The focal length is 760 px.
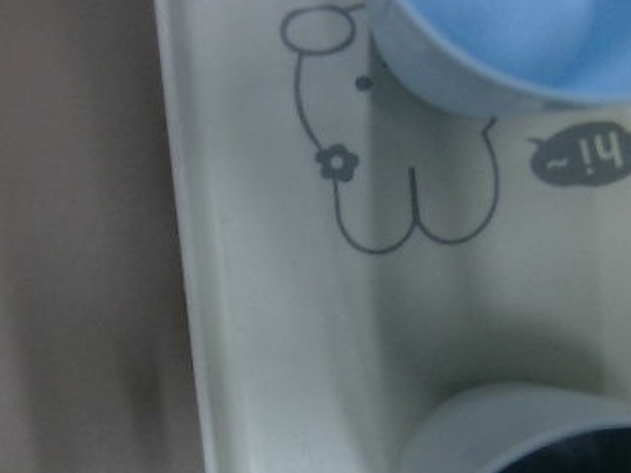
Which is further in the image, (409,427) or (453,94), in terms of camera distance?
(409,427)

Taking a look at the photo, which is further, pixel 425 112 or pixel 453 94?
pixel 425 112

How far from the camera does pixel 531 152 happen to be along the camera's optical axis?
0.644ft

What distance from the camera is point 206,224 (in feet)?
0.640

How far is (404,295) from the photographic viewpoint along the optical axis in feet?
0.643

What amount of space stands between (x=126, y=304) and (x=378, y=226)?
0.068m

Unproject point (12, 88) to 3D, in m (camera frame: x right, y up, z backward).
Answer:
(-0.077, 0.037, -0.196)

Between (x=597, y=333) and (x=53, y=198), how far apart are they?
14.3 centimetres

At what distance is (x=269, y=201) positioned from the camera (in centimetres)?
19.6

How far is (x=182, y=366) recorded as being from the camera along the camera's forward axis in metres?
0.196

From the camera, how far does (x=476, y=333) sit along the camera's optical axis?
0.196 m

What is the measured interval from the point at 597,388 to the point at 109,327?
0.416 ft

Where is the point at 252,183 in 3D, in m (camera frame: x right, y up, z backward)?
(-0.016, 0.013, -0.195)

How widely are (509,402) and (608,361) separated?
3.7cm

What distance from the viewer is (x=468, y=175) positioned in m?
0.196

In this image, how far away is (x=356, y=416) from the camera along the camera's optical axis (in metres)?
0.195

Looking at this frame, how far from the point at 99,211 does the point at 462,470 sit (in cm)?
11.0

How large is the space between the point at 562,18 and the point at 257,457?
0.133m

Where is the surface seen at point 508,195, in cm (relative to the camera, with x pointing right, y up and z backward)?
(4.9, 1.0, -19.6)

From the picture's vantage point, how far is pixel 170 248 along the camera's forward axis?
0.644 ft
